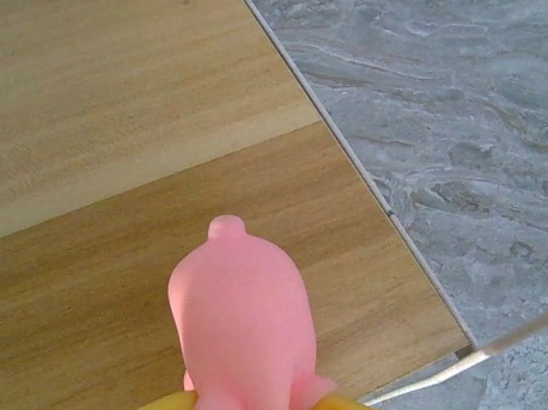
[request] From this vantage point, how far off is the pink pig at 242,331 in inches? Digits only.
[reply] 3.2
[request] Give the depth of the shelf at 38,92 relative to the camera. (Unit: inches) Digits only.
[reply] 6.0
[request] What is the distance between the camera and the surface at 332,346 in inches? Digits only.
[reply] 4.6
[request] How far away from the viewer does the surface at 125,134 sit in inches? Digits only.
[reply] 5.7
[request] How far off is the surface at 209,83 from whoever took this picture in inches? Digits only.
[reply] 6.2
